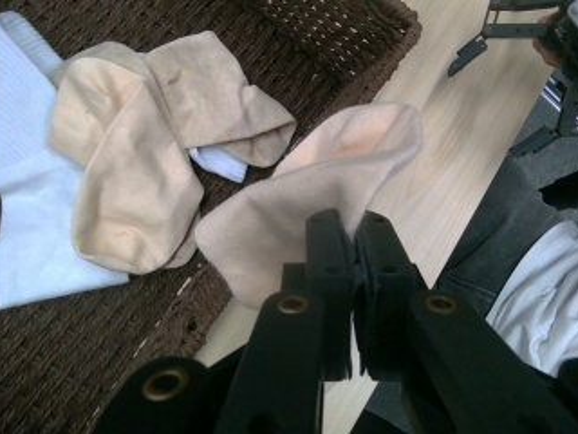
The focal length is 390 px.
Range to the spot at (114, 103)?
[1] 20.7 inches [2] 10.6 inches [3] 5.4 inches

[2]

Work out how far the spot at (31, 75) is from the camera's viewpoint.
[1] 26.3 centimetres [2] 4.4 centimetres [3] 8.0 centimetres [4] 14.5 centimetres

[1]

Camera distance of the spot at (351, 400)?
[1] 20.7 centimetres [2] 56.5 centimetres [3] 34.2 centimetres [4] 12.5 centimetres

[3]

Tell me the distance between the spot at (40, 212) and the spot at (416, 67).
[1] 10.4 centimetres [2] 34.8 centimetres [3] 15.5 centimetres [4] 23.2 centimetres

[2]

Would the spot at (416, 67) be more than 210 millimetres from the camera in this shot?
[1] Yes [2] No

[1]

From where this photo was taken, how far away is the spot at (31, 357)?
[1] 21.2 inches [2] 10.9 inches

[2]

